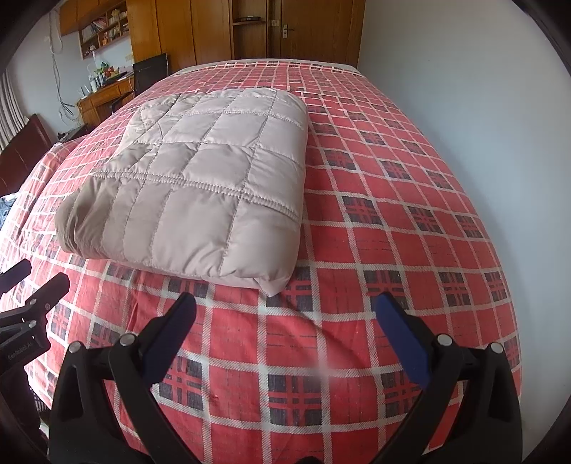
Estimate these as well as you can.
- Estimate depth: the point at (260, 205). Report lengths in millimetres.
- I'd say 148 millimetres.
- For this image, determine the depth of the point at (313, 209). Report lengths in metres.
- Close to 0.232 metres.
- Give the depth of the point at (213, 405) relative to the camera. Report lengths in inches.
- It's about 4.6 inches away.
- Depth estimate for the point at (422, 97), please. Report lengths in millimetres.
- About 950 millimetres.
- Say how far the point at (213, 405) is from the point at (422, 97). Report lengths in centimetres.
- Around 152.4 centimetres, point to point.
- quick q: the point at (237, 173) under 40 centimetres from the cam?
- yes
